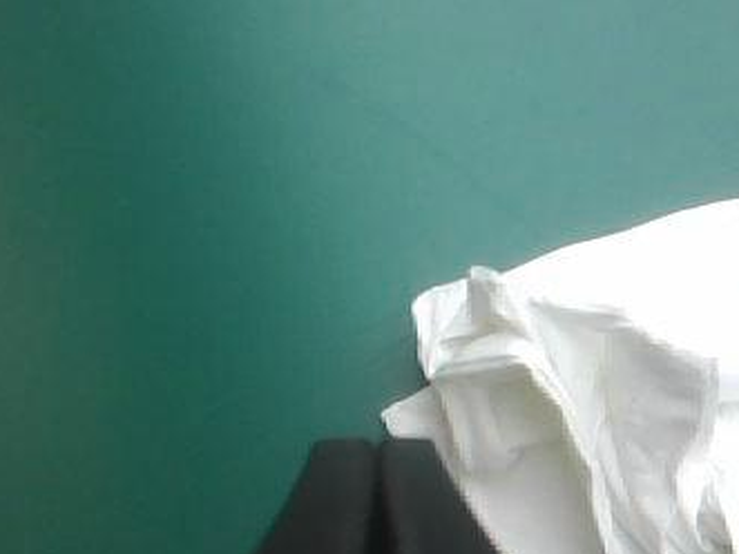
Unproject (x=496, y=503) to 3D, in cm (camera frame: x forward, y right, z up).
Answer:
(42.0, 4.8, -8.5)

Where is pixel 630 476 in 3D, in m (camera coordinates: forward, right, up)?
(0.400, 0.094, -0.071)

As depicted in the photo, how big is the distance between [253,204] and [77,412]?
4.43 inches

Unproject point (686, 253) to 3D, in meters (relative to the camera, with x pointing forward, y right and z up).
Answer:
(0.440, 0.126, 0.009)

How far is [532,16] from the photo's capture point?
0.498 metres

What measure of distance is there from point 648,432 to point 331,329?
13.1 centimetres

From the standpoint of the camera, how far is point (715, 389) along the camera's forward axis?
0.393 meters

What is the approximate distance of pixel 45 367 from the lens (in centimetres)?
45.9

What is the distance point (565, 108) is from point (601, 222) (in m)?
0.056

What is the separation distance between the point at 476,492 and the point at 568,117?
16.7 centimetres

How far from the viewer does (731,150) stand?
1.524 ft

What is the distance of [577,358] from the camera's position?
42.5 cm

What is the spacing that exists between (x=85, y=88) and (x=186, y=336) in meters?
0.134

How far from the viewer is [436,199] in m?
0.469

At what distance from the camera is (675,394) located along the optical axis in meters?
0.400

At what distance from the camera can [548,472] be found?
421 mm

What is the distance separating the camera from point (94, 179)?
1.603 feet

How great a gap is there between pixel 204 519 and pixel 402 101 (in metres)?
0.197
